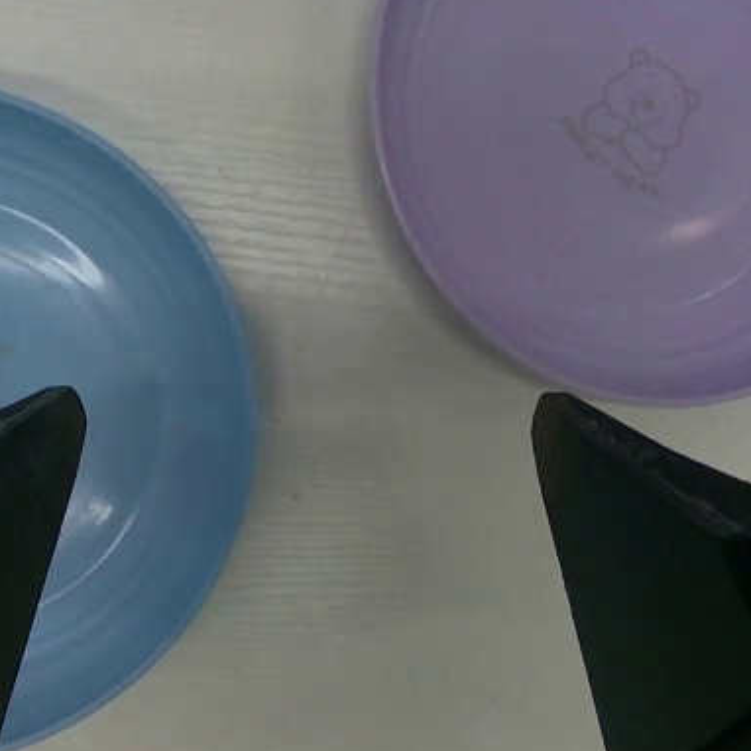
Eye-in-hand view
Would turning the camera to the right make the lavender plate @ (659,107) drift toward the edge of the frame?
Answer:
no
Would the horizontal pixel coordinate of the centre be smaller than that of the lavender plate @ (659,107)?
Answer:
yes
